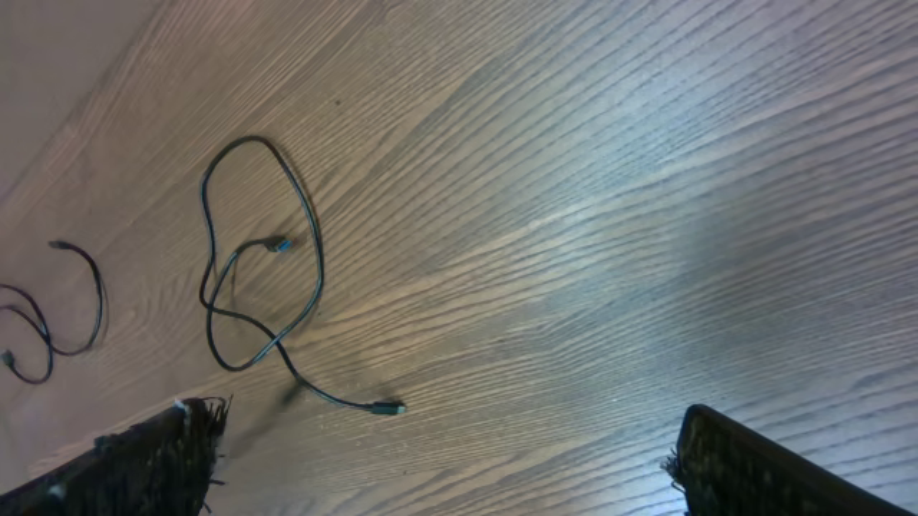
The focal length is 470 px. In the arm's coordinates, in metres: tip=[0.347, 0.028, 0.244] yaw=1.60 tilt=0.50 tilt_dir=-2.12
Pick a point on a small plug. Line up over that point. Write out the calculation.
Small plug: at (383, 407)
Where the gripper would land: (608, 252)
Gap right in the image ≈ -0.189 m
Gap up in the image ≈ -0.158 m
Image right, in the arm's axes = (cos(yaw), sin(yaw)) = (cos(1.60), sin(1.60)) = (-0.029, 1.000)
Image up, in the arm's axes = (-sin(yaw), cos(yaw)) = (-1.000, -0.029)
Move = gap right · image right + gap up · image up = -0.189 · (-0.029, 1.000) + (-0.158) · (-1.000, -0.029) = (0.163, -0.184) m
New position = tip + move = (0.347, 0.028) + (0.163, -0.184) = (0.510, -0.156) m
Length of the move = √(0.163² + (-0.184)²) = 0.246 m
Already lined up (within 0.02 m)? 0.246 ≥ 0.02, so no
